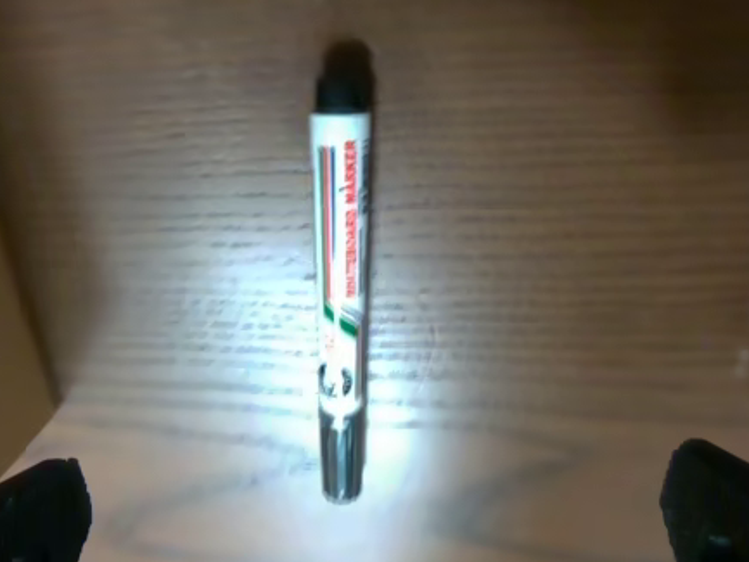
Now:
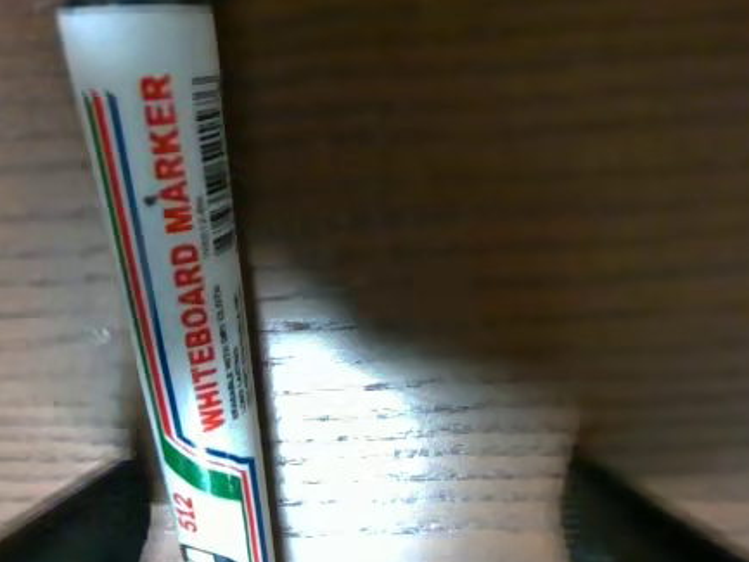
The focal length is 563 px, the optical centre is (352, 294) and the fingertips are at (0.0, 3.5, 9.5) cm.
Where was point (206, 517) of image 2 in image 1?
[339, 344]
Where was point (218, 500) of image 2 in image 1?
[345, 334]
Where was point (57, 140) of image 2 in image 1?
[285, 161]
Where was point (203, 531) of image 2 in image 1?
[336, 352]
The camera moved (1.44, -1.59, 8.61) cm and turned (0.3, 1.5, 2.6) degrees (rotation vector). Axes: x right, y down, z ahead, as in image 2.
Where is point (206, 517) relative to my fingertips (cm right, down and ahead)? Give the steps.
Match in image 1: (339, 344)
Lens distortion: small
Corrected for the turn = (339, 344) rotated by (-0.3, -1.5, -2.6) degrees = (327, 348)
Shift in y = 348 − 517 = -169 px
Pixels from centre = 348 − 294 = 54 px
Depth = (focal length × move down − pixels from centre × move ahead) ÷ shift = (563 × (-1.59) − 54 × 8.61) ÷ (-169) = (-895.17 − 464.94) ÷ (-169) = -1360.11 ÷ (-169) = 8.0 cm
Right of the camera = (x − centre x) × depth ÷ focal length = (206 − 352) × 8.0 ÷ 563 = -2.1 cm
Down from the camera = (y − centre y) × depth ÷ focal length = (517 − 294) × 8.0 ÷ 563 = 3.2 cm
Offset = (right, down, depth) − fingertips = (-2.1, 3.2, 8.0) − (0.0, 3.5, 9.5) = (-2.1, -0.3, -1.5) cm
Would the fingertips close on that exact spot? maybe
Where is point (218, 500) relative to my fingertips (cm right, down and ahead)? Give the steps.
Match in image 1: (345, 334)
Lens distortion: small
Corrected for the turn = (345, 334) rotated by (-0.3, -1.5, -2.6) degrees = (332, 338)
Shift in y = 338 − 500 = -162 px
Pixels from centre = 338 − 294 = 44 px
Depth = (focal length × move down − pixels from centre × move ahead) ÷ shift = (563 × (-1.59) − 44 × 8.61) ÷ (-162) = (-895.17 − 378.84) ÷ (-162) = -1274.01 ÷ (-162) = 7.9 cm
Right of the camera = (x − centre x) × depth ÷ focal length = (218 − 352) × 7.9 ÷ 563 = -1.9 cm
Down from the camera = (y − centre y) × depth ÷ focal length = (500 − 294) × 7.9 ÷ 563 = 2.9 cm
Offset = (right, down, depth) − fingertips = (-1.9, 2.9, 7.9) − (0.0, 3.5, 9.5) = (-1.9, -0.6, -1.6) cm
Would the fingertips close on that exact spot? maybe
